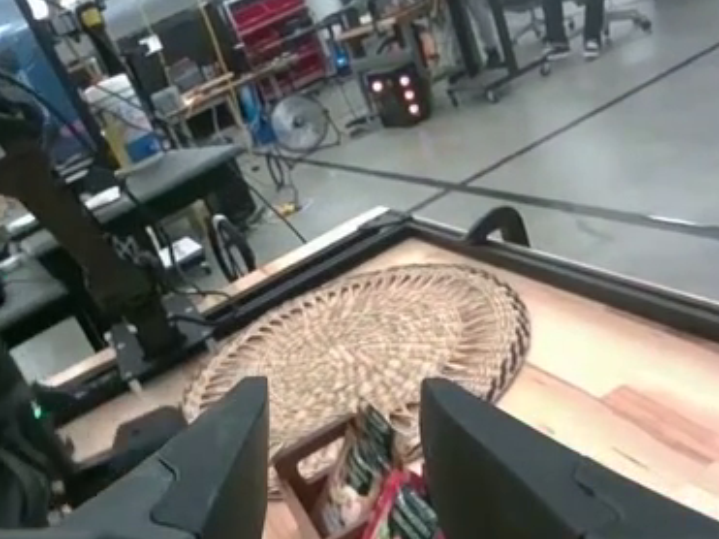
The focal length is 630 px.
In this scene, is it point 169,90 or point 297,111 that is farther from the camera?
point 297,111

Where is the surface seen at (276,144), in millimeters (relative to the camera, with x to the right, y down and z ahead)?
(-701, -1030, 5196)

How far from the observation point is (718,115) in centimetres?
318.4

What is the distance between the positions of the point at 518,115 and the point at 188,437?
452.6 centimetres

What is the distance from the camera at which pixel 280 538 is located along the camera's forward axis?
0.452 meters

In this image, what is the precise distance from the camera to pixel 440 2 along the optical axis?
189.11 inches

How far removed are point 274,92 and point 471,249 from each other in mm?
4584

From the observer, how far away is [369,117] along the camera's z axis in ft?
17.772

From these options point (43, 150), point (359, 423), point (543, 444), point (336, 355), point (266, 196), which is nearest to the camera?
point (543, 444)

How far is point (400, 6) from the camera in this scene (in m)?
4.816

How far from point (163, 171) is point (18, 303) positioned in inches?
15.71

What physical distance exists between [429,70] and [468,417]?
519.5cm

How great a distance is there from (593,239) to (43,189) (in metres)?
2.293

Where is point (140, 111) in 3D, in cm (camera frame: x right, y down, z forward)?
(-51.0, -36.7, 142.5)

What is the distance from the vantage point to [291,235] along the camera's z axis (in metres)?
3.694

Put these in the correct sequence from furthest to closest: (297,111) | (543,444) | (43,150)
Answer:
(297,111) > (43,150) > (543,444)

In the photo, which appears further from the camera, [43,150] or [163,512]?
[43,150]

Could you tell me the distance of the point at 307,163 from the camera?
202.49 inches

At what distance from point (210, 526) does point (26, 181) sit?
0.569m

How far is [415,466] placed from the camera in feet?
1.535

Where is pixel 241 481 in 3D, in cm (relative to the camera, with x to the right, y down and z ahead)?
(-1.4, 2.6, 7.5)

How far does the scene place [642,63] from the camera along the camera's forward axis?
4382 millimetres

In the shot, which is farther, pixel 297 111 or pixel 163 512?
pixel 297 111
